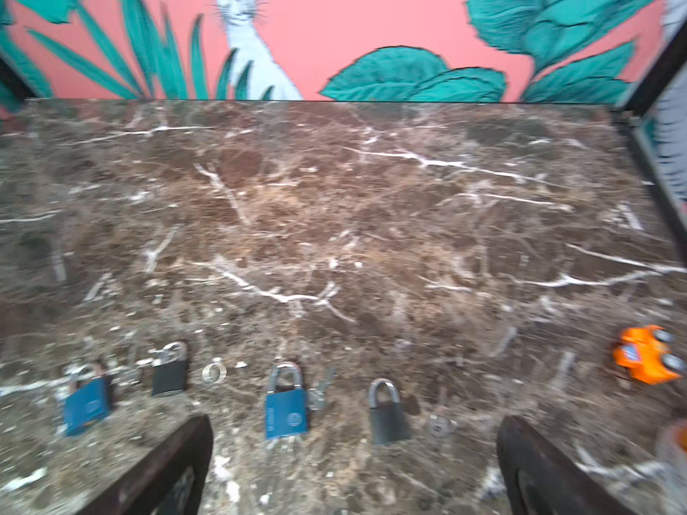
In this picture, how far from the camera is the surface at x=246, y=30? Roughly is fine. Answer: 0.51m.
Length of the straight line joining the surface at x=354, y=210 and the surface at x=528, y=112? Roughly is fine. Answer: 0.34m.
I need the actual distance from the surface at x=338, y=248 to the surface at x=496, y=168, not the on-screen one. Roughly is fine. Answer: 0.26m.
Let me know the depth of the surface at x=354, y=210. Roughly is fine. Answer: 0.40m.
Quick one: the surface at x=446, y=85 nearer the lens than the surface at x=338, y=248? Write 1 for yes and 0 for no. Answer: 0
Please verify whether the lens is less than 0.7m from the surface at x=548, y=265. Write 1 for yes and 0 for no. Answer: 1
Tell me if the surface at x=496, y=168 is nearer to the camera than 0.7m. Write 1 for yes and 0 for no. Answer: 1
